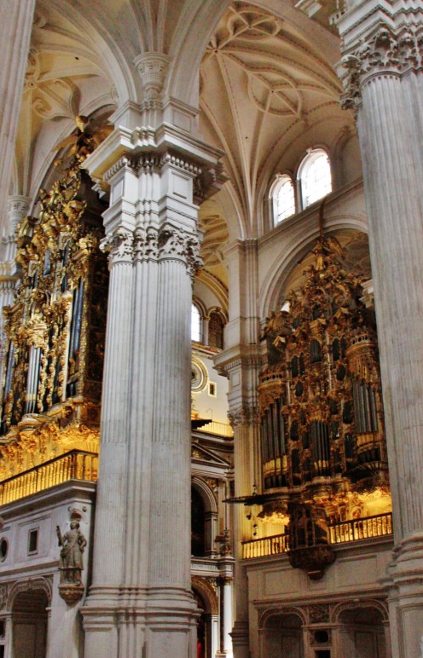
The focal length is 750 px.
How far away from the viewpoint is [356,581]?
15.7m

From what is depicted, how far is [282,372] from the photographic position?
64.4ft

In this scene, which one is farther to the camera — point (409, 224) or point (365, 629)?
point (365, 629)

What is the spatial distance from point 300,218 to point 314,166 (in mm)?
1962

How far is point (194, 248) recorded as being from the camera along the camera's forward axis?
14.7 metres

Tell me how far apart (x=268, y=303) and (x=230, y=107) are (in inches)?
229

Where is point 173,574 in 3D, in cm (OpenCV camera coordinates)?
(-63, 408, 1225)

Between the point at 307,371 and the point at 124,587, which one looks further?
the point at 307,371

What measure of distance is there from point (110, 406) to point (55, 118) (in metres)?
11.2

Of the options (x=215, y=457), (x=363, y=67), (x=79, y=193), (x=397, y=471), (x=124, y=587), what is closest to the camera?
(x=397, y=471)

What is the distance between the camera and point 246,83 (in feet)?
71.3

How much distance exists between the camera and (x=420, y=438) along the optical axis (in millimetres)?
7750

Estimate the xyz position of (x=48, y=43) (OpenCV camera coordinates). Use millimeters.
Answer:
(-3964, -6916, 18411)

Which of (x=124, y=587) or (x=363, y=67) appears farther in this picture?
(x=124, y=587)

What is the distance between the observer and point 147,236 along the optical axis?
14.6 m

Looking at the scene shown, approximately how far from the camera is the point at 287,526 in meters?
17.8

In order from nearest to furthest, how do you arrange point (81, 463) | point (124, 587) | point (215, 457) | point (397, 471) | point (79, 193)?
1. point (397, 471)
2. point (124, 587)
3. point (81, 463)
4. point (79, 193)
5. point (215, 457)

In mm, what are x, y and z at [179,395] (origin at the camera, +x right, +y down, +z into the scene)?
(-583, 1222, 13588)

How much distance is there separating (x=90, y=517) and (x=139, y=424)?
1.90 metres

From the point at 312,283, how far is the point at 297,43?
6335 millimetres

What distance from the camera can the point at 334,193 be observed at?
20565 mm

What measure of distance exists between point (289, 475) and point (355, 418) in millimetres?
2349

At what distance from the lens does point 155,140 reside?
15247 millimetres
